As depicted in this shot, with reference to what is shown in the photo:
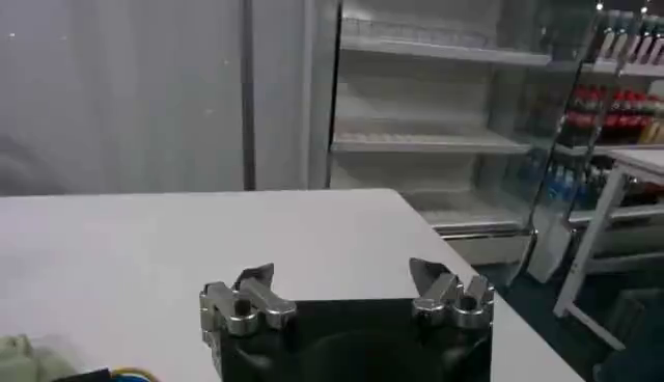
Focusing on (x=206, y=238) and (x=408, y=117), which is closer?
(x=206, y=238)

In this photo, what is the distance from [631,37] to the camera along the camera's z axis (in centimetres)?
135.3

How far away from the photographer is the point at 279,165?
1.931 metres

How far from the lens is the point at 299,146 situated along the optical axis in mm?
1913

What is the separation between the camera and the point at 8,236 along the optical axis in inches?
18.45

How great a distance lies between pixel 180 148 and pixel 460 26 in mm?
1525

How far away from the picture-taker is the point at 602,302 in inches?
60.85

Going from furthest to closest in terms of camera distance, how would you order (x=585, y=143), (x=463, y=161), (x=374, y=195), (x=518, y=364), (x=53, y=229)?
(x=463, y=161), (x=585, y=143), (x=374, y=195), (x=53, y=229), (x=518, y=364)

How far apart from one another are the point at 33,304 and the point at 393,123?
149.1 centimetres

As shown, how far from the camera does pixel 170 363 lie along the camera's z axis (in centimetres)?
30.8

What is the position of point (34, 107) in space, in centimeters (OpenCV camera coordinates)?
(-139.3, -41.5, 156.9)

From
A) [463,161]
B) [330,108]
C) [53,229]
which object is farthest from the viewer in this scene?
[463,161]

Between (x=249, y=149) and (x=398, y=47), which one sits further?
(x=249, y=149)

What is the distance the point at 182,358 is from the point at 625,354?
4.090 feet

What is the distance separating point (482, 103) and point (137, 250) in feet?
5.818

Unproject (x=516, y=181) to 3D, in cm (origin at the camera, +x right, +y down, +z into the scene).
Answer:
(84.6, -7.6, 160.7)

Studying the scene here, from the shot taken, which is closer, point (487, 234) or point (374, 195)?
point (374, 195)

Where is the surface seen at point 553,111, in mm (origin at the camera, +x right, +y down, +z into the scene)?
(894, -353, 1401)

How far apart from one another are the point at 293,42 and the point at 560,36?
1.183 metres

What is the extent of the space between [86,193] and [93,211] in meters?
1.506

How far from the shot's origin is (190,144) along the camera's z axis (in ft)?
5.858

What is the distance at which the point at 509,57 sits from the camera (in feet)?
4.348

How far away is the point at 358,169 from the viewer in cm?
173.6
